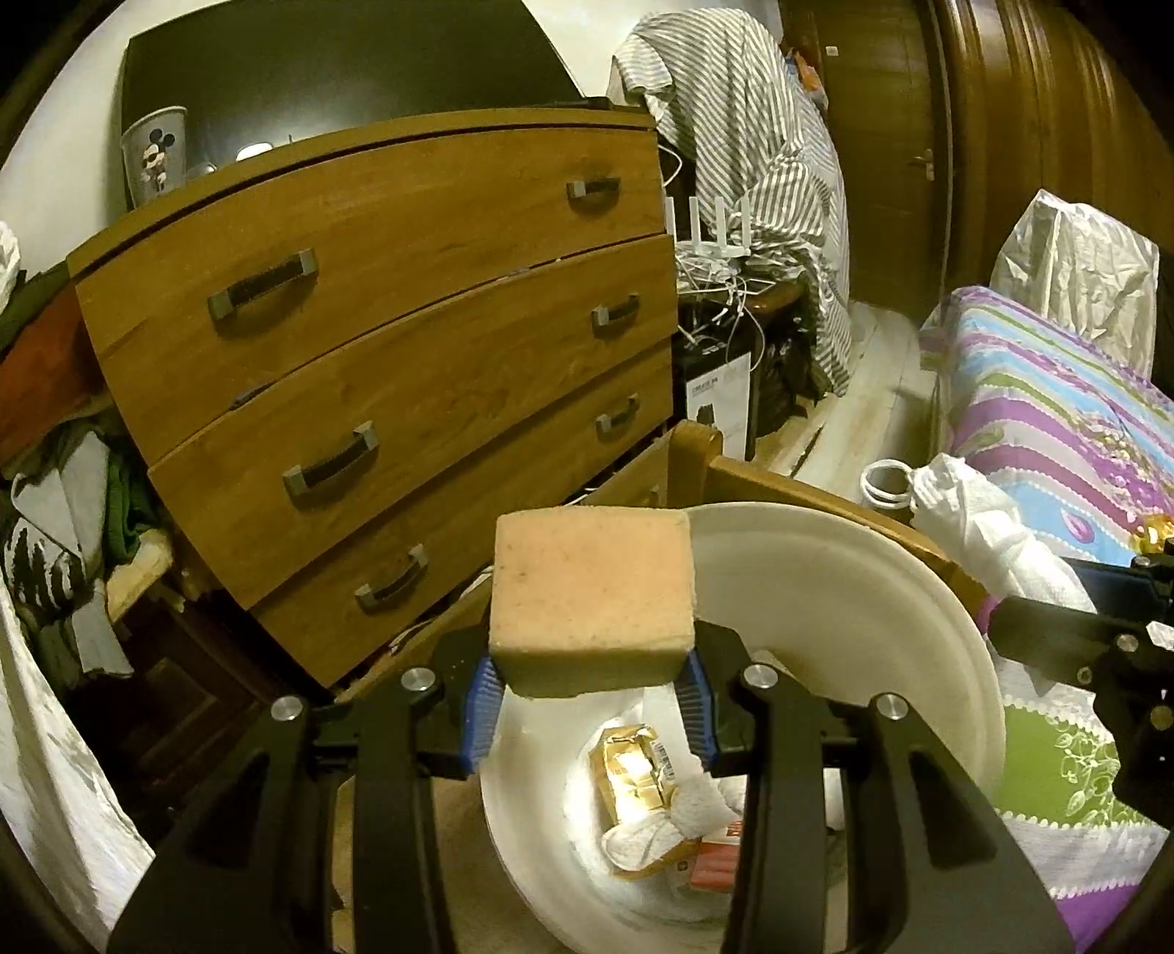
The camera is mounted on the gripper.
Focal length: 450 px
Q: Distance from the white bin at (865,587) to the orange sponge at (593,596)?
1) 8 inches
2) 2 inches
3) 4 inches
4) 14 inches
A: 1)
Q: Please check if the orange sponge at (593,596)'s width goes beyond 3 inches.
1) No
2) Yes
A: 1)
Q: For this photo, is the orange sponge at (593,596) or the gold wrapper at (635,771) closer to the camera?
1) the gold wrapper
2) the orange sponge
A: 2)
